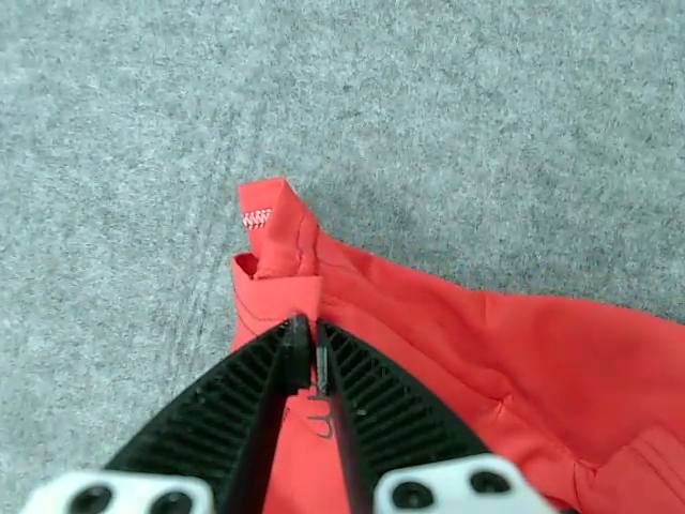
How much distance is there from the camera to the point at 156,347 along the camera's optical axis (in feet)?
0.77

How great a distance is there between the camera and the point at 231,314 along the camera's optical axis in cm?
23.6

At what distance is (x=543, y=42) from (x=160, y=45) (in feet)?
0.64

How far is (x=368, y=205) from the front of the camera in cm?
24.1

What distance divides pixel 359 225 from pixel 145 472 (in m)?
0.18

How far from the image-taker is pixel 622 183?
0.24m

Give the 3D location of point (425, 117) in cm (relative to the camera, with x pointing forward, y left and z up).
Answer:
(24.5, -4.8, 6.8)

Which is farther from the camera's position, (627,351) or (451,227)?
(451,227)

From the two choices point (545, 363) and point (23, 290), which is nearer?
point (545, 363)

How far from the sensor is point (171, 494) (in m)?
0.07

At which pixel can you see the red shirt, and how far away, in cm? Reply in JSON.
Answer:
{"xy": [481, 342], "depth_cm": 20.2}

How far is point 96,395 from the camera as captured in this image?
0.764 ft

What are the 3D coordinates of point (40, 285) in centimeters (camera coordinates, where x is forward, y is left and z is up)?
(23.7, 14.1, -1.7)

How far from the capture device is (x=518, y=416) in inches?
8.06

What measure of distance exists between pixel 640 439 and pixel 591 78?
17.2 centimetres

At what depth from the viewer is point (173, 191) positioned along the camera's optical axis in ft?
0.79

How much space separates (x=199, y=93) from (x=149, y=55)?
0.03 m
